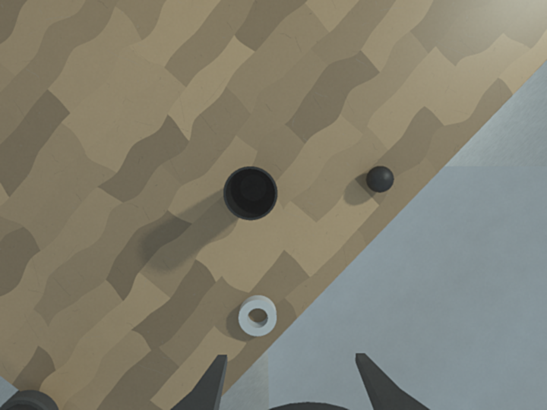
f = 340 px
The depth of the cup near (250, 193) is 0.519 m.
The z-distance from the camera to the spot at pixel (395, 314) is 0.908 m.
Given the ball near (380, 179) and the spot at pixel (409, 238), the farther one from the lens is the spot at pixel (409, 238).
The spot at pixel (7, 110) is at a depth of 0.499 m.
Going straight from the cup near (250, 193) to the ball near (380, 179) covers 0.190 m.
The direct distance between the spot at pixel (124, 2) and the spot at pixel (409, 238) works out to 1.021 m.
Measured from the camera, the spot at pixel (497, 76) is 0.513 m away.
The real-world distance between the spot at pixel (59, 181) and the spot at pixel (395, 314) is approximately 0.822 m.
